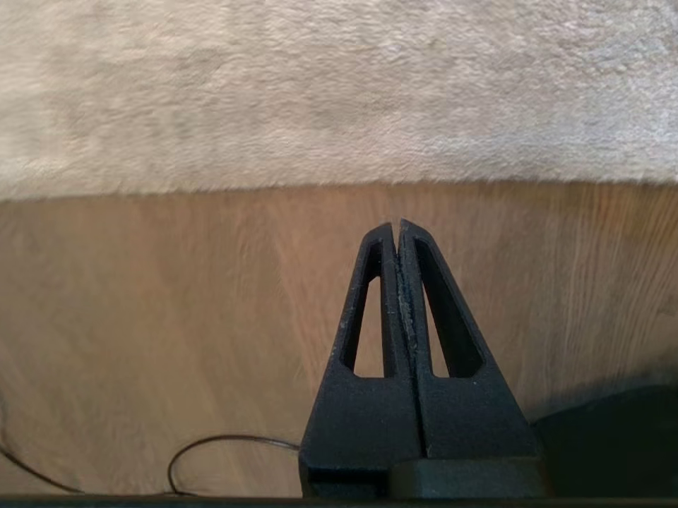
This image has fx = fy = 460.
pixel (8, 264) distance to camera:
20.3 inches
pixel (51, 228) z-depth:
18.8 inches
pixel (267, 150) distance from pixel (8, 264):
13.6 inches
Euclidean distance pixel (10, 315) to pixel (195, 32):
17.3 inches
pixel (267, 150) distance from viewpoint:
15.1 inches
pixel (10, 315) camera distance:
22.3 inches
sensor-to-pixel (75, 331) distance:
22.4 inches
